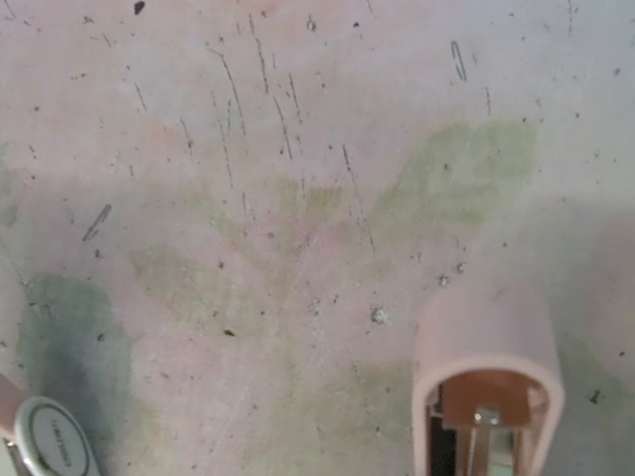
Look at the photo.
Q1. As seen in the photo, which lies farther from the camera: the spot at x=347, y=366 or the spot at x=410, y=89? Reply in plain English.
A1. Probably the spot at x=410, y=89.

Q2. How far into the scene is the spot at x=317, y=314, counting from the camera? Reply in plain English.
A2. It's about 155 millimeters away.

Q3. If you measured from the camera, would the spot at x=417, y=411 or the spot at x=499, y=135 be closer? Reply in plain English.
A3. The spot at x=417, y=411 is the nearer one.

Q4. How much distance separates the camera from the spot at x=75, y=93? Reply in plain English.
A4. About 196 millimeters.

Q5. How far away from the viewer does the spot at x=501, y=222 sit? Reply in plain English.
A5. Depth: 155 millimeters.

